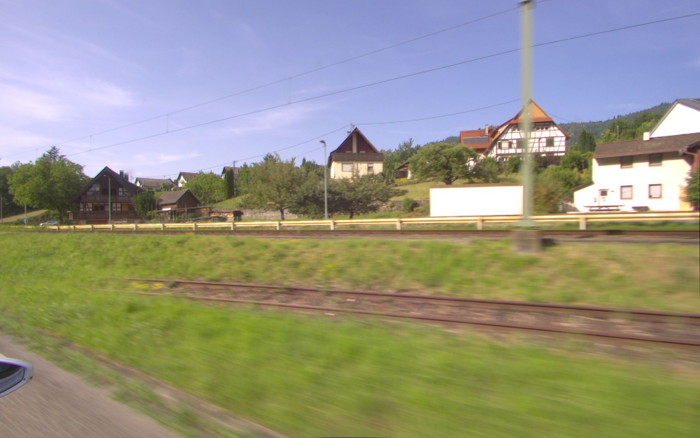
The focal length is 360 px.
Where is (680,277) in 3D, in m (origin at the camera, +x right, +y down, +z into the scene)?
(6.17, 0.93, 6.69)

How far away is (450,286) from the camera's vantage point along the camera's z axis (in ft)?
24.8

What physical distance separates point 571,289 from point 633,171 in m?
33.4

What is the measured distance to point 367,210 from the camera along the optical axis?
4391 cm

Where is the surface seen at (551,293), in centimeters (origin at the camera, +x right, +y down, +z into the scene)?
(394, 127, 703)

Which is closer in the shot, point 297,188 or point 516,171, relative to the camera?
point 297,188

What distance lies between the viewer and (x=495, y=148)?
60740mm

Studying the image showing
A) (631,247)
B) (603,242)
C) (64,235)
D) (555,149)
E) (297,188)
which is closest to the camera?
(631,247)

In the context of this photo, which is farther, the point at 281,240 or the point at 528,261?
the point at 281,240

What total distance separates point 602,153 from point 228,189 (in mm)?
60535

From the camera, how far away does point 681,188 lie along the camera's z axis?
99.1ft

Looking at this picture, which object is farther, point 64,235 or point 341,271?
point 64,235

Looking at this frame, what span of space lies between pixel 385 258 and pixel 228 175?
222 feet

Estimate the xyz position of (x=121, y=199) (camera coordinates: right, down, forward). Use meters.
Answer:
(-37.21, -4.07, 58.16)

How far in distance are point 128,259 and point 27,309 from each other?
295 inches

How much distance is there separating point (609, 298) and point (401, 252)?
14.4 ft

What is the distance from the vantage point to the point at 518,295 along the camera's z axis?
7.09 m

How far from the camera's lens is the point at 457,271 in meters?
8.14

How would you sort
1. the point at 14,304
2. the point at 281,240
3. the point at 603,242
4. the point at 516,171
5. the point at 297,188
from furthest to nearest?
the point at 516,171
the point at 297,188
the point at 281,240
the point at 603,242
the point at 14,304

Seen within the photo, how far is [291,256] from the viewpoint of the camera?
34.5ft

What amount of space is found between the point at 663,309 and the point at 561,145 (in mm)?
60677

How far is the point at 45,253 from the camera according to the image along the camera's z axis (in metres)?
14.2

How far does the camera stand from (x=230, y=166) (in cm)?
7191
